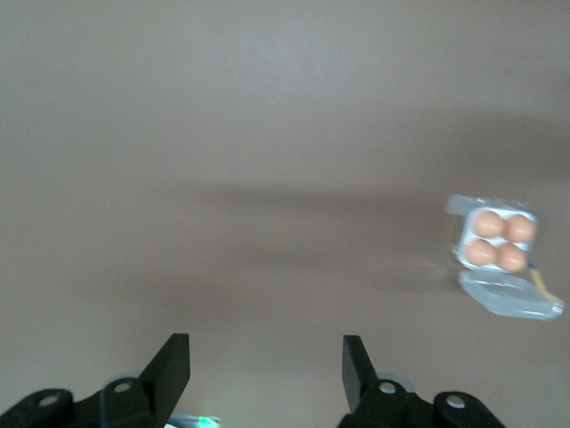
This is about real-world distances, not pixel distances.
Next, the distance between point (x=234, y=37) and point (x=495, y=65).
0.365 m

What's the camera's distance to the box?
0.521 m

What's the camera's distance to point (x=225, y=258)?
0.551 m

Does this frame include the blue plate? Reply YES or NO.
NO

